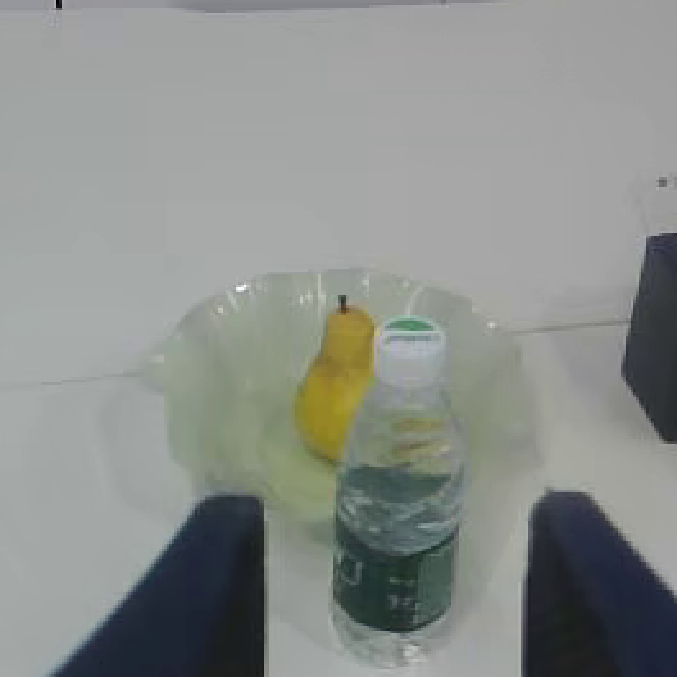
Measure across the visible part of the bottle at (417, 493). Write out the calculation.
Real span ~ 5.4 cm
Edges: (340, 486), (460, 497)
Span in pixels = sqrt((460 - 340)**2 + (497 - 486)**2) = 121 px
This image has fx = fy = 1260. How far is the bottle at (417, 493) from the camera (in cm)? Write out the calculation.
Depth = focal length * real span / span in pixels = 1260 * 5.4 / 121 = 56.2 cm
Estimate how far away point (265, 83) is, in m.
1.156
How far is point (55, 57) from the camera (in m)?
1.183
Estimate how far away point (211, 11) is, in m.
1.300
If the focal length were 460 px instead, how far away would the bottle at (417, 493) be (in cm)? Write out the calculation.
Depth = focal length * real span / span in pixels = 460 * 5.4 / 121 = 20.5 cm
